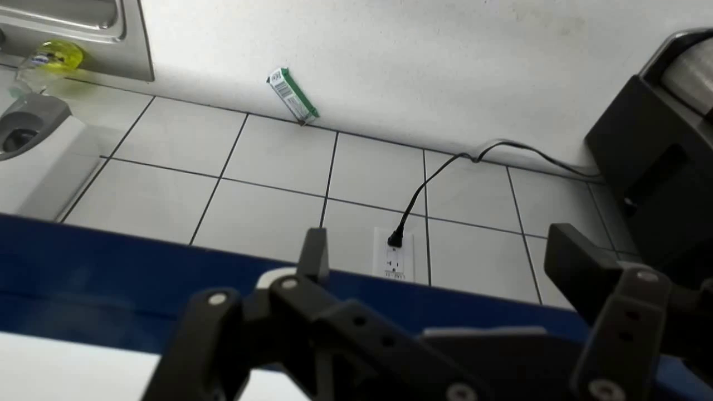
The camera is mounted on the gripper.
Kindly provide the distance between point (487, 204) and the tiled wall near (267, 217).
About 46.5 cm, straight-line.

From where this photo was taken, how far away is the tiled wall near (267, 217)?
Estimated at 73.6 cm.

How far into the scene is point (389, 260), counting from the camera?
Around 72.8 cm.

What's the camera depth reading for point (367, 53)?
The camera is 78.3 cm from point (367, 53).

What is the depth value of point (111, 153)?
About 75.5 cm.

What is the distance between the camera and point (640, 329)?
It's about 8.4 cm away.

How far off is point (181, 81) from whoever took this picture?
Close to 85.9 cm.

